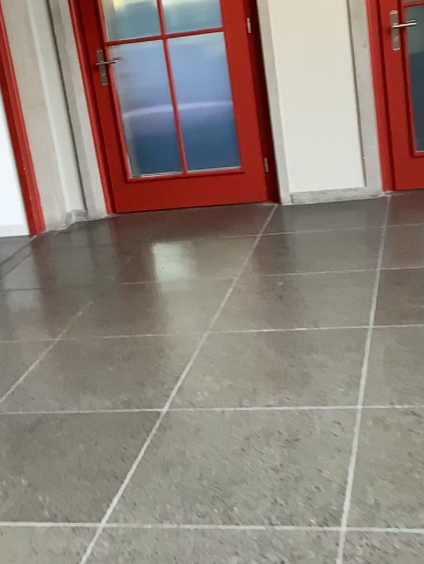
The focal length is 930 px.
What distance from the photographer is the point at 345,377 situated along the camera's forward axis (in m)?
3.41

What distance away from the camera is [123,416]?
3.35 meters

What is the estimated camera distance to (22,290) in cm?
481

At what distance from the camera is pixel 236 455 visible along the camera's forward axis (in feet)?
9.81

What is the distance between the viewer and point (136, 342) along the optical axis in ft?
13.1

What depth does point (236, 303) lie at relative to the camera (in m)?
4.27
